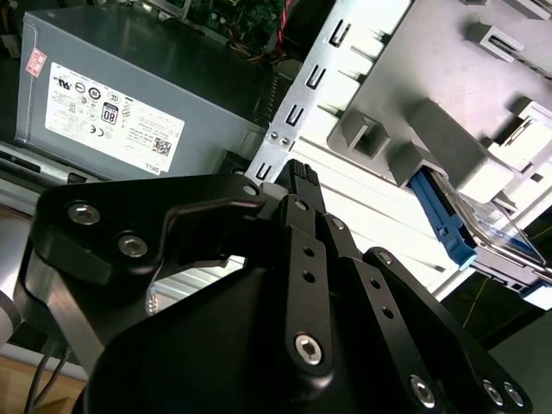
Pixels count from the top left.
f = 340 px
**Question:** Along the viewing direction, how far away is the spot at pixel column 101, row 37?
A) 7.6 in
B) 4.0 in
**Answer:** A) 7.6 in

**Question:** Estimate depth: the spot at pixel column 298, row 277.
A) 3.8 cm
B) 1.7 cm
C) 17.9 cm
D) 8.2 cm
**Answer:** D) 8.2 cm

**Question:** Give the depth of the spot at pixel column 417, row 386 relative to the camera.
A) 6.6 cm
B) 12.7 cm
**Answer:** A) 6.6 cm

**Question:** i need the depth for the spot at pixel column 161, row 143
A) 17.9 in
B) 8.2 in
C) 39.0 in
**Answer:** B) 8.2 in

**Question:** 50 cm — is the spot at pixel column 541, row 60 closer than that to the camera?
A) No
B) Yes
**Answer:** B) Yes

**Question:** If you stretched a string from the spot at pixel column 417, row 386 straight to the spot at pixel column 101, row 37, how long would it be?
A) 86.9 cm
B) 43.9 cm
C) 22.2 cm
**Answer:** C) 22.2 cm

